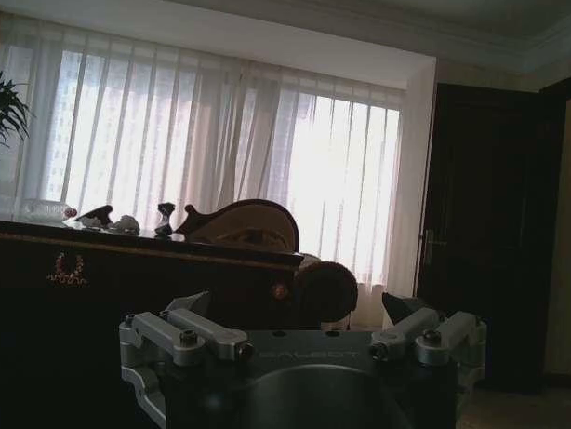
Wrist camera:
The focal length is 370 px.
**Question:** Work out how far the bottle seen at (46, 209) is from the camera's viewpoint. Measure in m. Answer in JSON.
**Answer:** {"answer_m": 1.04}

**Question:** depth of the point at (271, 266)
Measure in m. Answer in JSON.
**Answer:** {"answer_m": 0.94}

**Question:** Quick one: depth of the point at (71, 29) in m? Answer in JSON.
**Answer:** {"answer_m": 2.96}

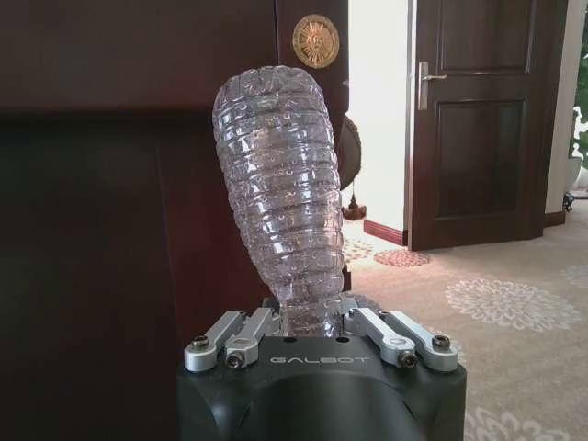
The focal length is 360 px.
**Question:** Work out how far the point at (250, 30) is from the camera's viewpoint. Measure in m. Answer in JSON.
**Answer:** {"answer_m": 0.29}

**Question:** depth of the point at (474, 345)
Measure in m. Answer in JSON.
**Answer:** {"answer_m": 1.08}

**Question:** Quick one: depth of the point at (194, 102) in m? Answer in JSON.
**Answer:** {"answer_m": 0.29}

